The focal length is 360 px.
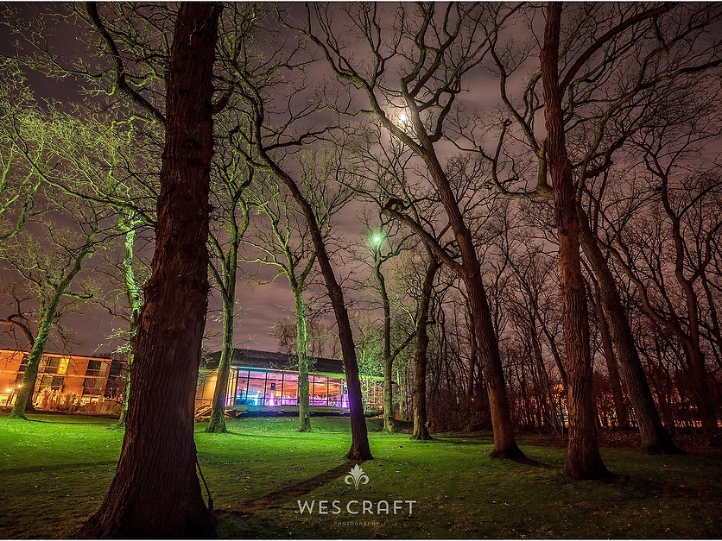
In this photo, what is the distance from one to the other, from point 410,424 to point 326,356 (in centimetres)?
2409

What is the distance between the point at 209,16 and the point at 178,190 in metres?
2.20

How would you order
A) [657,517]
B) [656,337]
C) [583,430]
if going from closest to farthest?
[657,517], [583,430], [656,337]

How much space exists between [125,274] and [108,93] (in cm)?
898

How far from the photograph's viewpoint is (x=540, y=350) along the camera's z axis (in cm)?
1796

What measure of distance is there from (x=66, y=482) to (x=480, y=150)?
1108cm

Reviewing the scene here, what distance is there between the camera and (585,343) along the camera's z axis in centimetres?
567

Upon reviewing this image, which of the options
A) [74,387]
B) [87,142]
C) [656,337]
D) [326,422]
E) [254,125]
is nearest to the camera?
[254,125]

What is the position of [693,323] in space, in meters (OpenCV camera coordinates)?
(10.84, 1.75, 11.70)

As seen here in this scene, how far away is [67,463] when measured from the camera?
625 centimetres

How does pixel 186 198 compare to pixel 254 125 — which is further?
pixel 254 125

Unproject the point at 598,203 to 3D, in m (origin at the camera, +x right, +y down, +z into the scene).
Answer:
(8.97, -2.54, 13.62)

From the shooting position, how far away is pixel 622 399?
15680mm

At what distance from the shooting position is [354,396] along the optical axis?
810 centimetres

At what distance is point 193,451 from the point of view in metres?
3.42

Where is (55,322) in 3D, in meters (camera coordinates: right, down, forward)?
(-14.66, 2.49, 17.75)

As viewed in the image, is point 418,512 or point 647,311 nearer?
point 418,512

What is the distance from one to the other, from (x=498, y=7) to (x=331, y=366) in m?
34.5

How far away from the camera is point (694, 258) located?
1422cm

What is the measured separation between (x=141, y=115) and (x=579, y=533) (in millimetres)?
13311

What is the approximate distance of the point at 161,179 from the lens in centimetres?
377

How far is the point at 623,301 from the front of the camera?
651 inches

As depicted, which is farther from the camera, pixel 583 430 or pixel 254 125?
pixel 254 125
